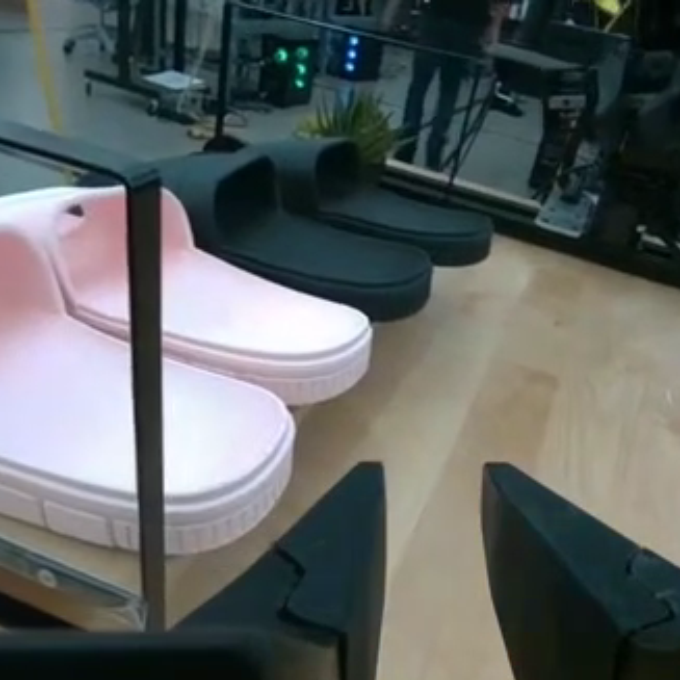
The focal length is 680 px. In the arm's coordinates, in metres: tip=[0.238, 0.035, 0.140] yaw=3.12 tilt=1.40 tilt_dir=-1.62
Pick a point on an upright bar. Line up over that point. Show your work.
Upright bar: pixel (144, 396)
Spot straight below the gripper: below the picture
Error right in the picture ≈ -0.065 m
Error up in the picture ≈ 0.061 m
Picture right, in the arm's axes = (cos(yaw), sin(yaw)) = (cos(3.12), sin(3.12)) = (-1.000, 0.022)
Picture up, in the arm's axes = (-sin(yaw), cos(yaw)) = (-0.022, -1.000)
Move = error right × picture right + error up × picture up = -0.065 × (-1.000, 0.022) + 0.061 × (-0.022, -1.000) = (0.064, -0.062) m
New position = tip + move = (0.238, 0.035) + (0.064, -0.062) = (0.302, -0.027) m
Length of the move = √(0.064² + (-0.062)²) = 0.089 m
Lined up already (within 0.02 m)? 0.089 ≥ 0.02, so no
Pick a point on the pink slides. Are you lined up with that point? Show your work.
Pink slides: pixel (21, 356)
Spot straight below the gripper: below the picture
Error right in the picture ≈ -0.136 m
Error up in the picture ≈ 0.142 m
Picture right, in the arm's axes = (cos(yaw), sin(yaw)) = (cos(3.12), sin(3.12)) = (-1.000, 0.022)
Picture up, in the arm's axes = (-sin(yaw), cos(yaw)) = (-0.022, -1.000)
Move = error right × picture right + error up × picture up = -0.136 × (-1.000, 0.022) + 0.142 × (-0.022, -1.000) = (0.133, -0.145) m
New position = tip + move = (0.238, 0.035) + (0.133, -0.145) = (0.371, -0.110) m
Length of the move = √(0.133² + (-0.145)²) = 0.197 m
Lined up (within 0.02 m)? 0.197 ≥ 0.02, so no
